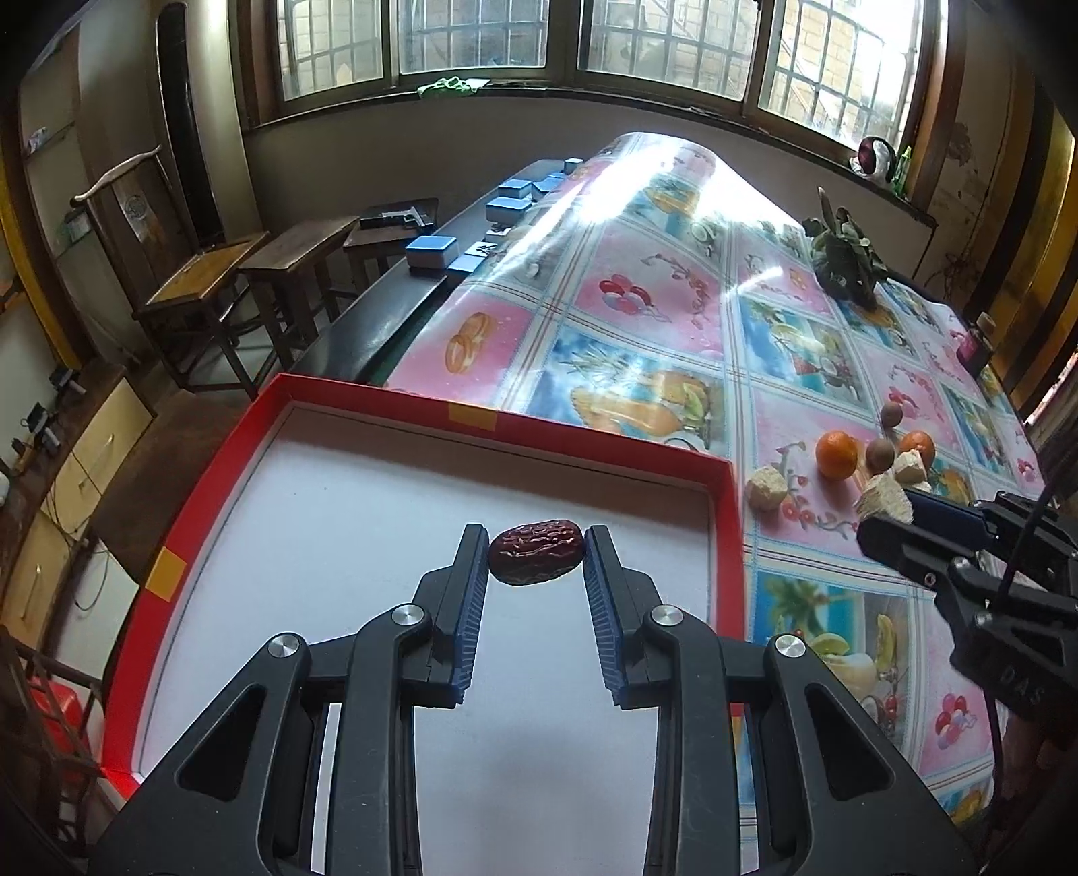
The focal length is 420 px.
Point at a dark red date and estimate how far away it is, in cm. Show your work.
Location: (533, 552)
Opposite edges: (530, 523), (541, 582)
Span in the image = sqrt((541 - 530)^2 + (582 - 523)^2) = 60 px
True span: about 1.7 cm
Depth = focal length * true span / span in the image = 420 * 1.7 / 60 = 11.9 cm
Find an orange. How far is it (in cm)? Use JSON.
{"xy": [836, 451], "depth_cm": 21.3}
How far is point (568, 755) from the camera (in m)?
0.129
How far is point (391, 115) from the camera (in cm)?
104.7
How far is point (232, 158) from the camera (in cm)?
101.8
